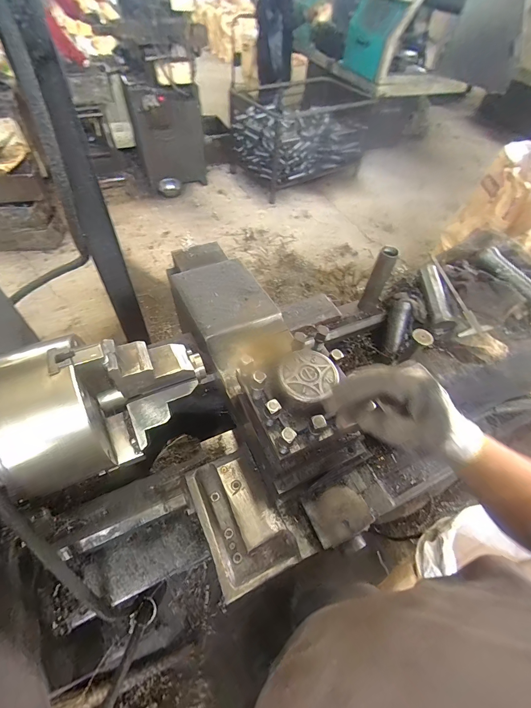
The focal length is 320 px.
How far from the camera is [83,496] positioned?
61.5cm

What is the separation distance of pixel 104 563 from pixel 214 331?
0.461 meters

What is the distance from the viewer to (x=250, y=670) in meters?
1.073

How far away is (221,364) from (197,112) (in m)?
2.445

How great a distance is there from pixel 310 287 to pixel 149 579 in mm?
1810

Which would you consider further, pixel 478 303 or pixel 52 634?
pixel 478 303

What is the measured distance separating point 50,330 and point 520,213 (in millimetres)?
2672

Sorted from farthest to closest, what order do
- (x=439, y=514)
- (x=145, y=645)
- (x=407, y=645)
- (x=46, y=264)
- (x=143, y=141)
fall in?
1. (x=143, y=141)
2. (x=46, y=264)
3. (x=439, y=514)
4. (x=145, y=645)
5. (x=407, y=645)

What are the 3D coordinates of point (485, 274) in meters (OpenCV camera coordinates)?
(0.542, -0.195, 0.786)

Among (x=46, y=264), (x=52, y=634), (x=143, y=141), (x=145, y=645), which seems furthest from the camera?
(x=143, y=141)

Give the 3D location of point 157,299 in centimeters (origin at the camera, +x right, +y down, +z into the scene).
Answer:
(-67.8, -34.6, 200.7)

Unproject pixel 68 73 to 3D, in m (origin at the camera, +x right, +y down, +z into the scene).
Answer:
(-1.240, -1.768, 2.009)

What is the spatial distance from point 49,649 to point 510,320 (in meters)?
1.084

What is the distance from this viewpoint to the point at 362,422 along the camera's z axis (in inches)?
12.74

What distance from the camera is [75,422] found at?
15.35 inches

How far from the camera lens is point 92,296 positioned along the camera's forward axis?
2.003 meters

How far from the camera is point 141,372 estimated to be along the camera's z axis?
0.442 meters

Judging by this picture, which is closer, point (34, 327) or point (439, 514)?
point (439, 514)

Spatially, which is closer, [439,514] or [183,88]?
[439,514]

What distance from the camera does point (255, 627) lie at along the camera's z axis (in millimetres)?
1140

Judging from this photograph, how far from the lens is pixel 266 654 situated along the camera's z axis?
1.102m

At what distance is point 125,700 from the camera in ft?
3.095

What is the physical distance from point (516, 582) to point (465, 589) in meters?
0.039
